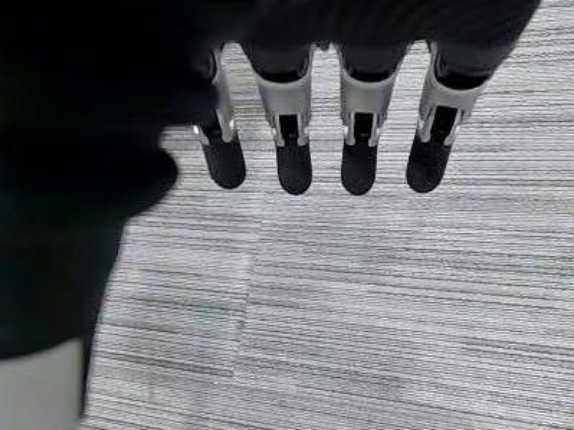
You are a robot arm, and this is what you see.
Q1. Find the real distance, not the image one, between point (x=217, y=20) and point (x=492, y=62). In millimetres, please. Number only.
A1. 69

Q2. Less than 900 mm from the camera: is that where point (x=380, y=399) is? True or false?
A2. true

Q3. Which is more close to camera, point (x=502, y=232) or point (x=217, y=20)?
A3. point (x=217, y=20)

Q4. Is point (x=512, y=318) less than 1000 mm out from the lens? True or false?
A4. true

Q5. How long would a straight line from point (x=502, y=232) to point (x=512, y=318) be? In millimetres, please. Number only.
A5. 117

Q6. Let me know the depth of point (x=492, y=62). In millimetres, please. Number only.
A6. 106

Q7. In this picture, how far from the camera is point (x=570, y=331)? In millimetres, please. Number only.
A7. 532

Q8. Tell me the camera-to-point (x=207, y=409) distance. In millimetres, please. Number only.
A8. 627

